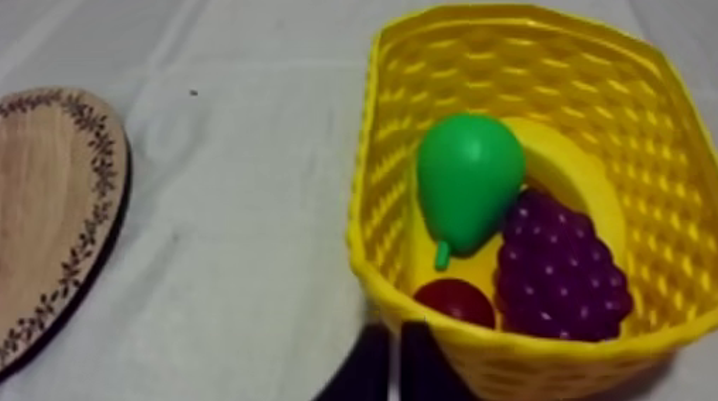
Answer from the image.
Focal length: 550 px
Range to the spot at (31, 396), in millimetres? 279
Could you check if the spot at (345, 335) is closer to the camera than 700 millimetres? Yep
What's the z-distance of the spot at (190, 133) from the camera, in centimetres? 41.1
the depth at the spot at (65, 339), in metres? 0.304
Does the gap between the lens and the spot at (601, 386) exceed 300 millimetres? Nope
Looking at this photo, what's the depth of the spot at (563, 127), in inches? 13.5
